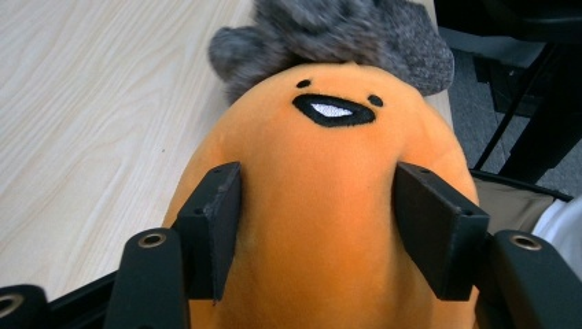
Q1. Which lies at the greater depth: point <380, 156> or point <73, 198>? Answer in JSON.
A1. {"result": "point <73, 198>"}

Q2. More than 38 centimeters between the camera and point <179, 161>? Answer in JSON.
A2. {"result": false}

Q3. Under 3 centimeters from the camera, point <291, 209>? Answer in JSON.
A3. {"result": false}

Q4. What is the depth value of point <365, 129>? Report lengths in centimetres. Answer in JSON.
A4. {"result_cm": 8.2}

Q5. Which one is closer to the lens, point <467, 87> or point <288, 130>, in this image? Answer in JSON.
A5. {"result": "point <288, 130>"}

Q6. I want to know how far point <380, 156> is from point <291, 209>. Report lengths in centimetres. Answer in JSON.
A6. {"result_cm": 2.8}

